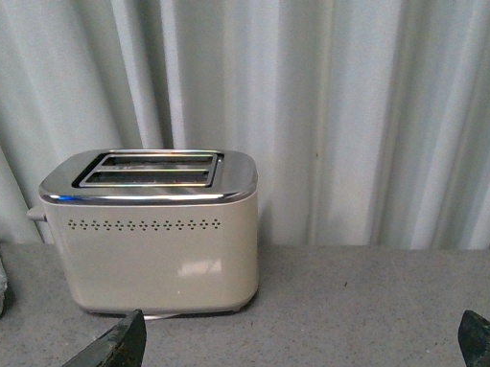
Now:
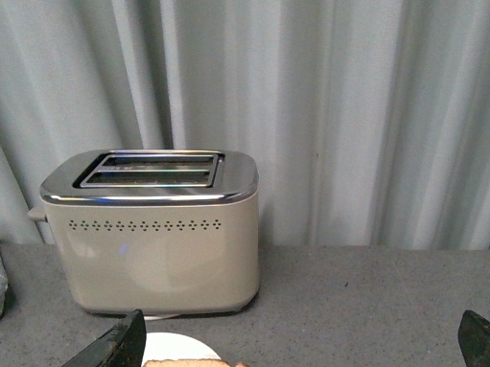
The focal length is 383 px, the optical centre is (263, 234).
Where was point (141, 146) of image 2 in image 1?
[140, 145]
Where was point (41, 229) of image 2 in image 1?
[41, 229]
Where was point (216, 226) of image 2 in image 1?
[215, 226]
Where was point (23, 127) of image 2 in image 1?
[23, 127]
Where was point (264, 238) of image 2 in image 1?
[263, 237]
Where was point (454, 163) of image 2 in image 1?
[453, 163]
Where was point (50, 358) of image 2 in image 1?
[49, 358]
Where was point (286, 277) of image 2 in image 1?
[285, 277]
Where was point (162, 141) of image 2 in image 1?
[161, 140]
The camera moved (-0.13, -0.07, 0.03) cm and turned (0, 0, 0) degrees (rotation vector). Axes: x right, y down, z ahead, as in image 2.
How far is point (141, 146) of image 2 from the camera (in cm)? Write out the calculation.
In image 1: (140, 145)
Lens distortion: small
Without the rotation = (140, 145) rotated by (0, 0, 0) degrees = (140, 145)
Parallax in x = 140 − 141 = -1 px, too small to triangulate
Depth by eye ≈ 60.5 cm
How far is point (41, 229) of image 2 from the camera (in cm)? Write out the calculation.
In image 1: (41, 229)
Lens distortion: small
Without the rotation = (41, 229) rotated by (0, 0, 0) degrees = (41, 229)
Parallax in x = 41 − 41 = 0 px, too small to triangulate
Depth by eye ≈ 67.1 cm
